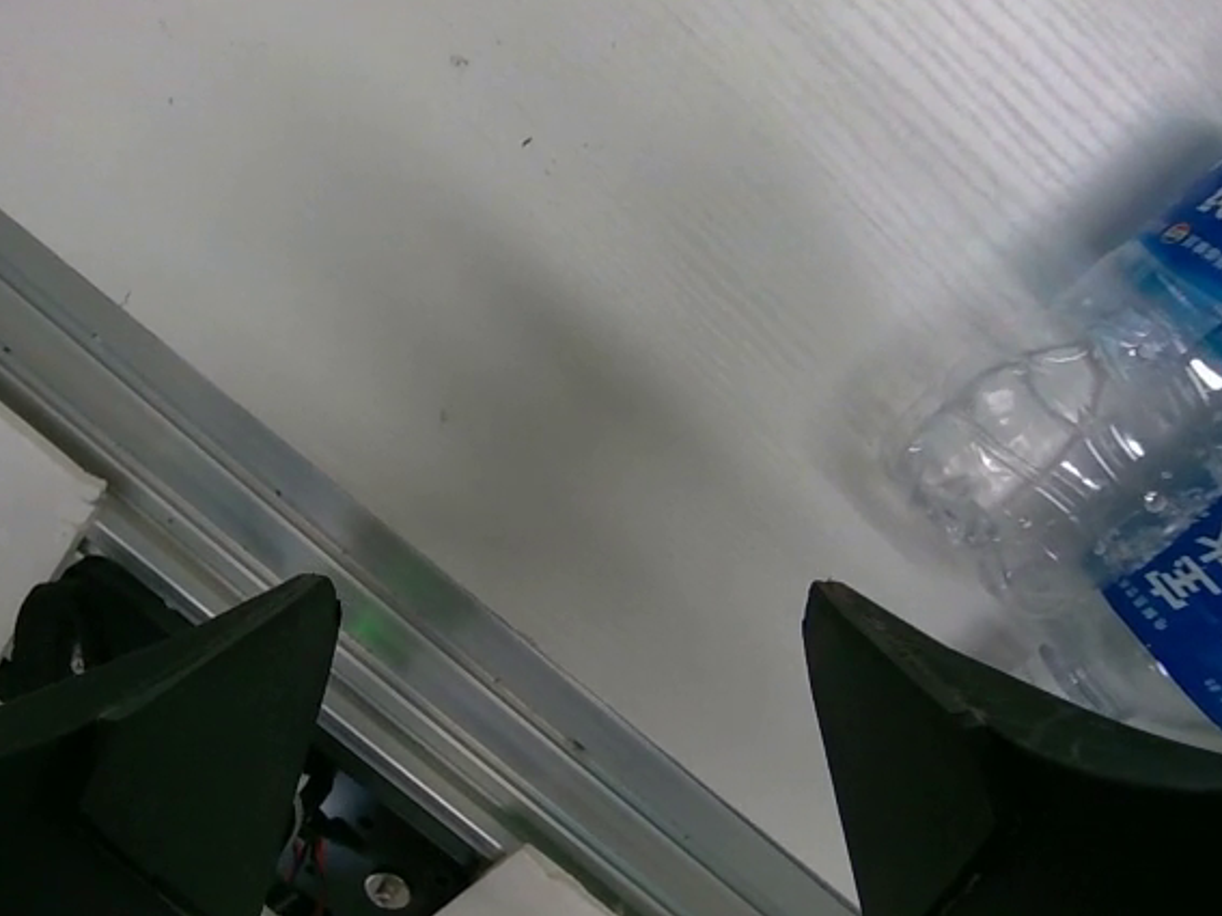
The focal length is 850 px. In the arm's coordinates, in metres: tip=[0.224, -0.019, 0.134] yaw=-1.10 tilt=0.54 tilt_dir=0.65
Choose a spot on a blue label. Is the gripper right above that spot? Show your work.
Blue label: pixel (1212, 606)
Going straight down, the gripper lands at: (625, 418)
Offset right in the picture ≈ 0.150 m
Offset up in the picture ≈ -0.028 m
Picture right, in the arm's axes = (cos(yaw), sin(yaw)) = (cos(-1.10), sin(-1.10)) = (0.454, -0.891)
Picture up, in the arm's axes = (-sin(yaw), cos(yaw)) = (0.891, 0.454)
Move = offset right · picture right + offset up · picture up = 0.150 · (0.454, -0.891) + (-0.028) · (0.891, 0.454) = (0.043, -0.146) m
New position = tip + move = (0.224, -0.019) + (0.043, -0.146) = (0.267, -0.165) m
Distance to move = √(0.043² + (-0.146)²) = 0.152 m
Lined up (within 0.02 m)? 0.152 ≥ 0.02, so no
